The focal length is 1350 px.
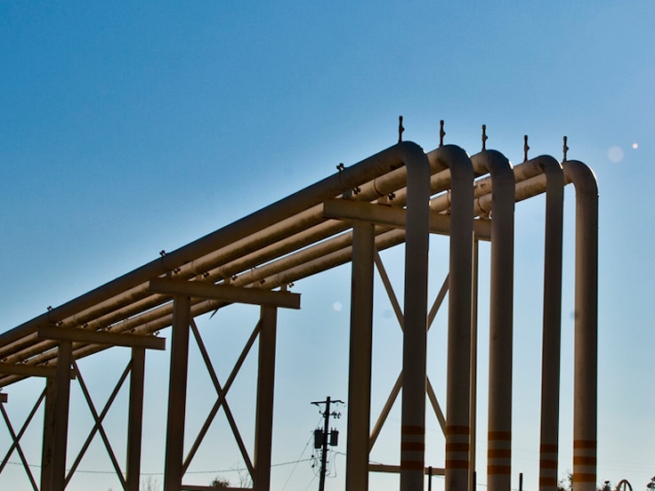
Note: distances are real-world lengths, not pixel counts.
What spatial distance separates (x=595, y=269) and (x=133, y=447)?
11747mm

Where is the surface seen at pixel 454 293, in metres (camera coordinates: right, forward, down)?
(1.14, 11.99, 0.44)

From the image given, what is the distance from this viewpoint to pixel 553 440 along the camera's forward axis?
12.1 metres

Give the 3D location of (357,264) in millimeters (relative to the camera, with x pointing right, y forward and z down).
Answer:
(343, 15116, 217)

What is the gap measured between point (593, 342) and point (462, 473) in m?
1.71

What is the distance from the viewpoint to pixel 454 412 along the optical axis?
38.6 feet

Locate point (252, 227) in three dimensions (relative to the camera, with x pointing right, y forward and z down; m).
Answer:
(-0.88, 16.17, -0.21)

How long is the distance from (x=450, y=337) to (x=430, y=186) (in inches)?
75.9

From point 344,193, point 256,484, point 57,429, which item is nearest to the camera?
point 344,193

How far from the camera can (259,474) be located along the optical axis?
18853mm

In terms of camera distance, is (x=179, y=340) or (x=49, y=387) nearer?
(x=179, y=340)

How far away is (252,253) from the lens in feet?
58.6

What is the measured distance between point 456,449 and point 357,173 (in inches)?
138

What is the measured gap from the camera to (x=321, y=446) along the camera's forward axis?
6026cm

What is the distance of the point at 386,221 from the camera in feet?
48.6

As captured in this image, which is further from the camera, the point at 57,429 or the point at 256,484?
the point at 57,429

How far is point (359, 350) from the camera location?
50.0 feet

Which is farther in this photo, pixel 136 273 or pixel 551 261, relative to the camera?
pixel 136 273

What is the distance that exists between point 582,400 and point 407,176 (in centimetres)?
268

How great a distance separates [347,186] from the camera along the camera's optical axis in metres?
14.3

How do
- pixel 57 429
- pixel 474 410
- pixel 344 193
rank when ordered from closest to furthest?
1. pixel 474 410
2. pixel 344 193
3. pixel 57 429

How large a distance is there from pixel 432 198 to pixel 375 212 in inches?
25.6

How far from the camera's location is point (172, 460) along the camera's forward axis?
1955 cm
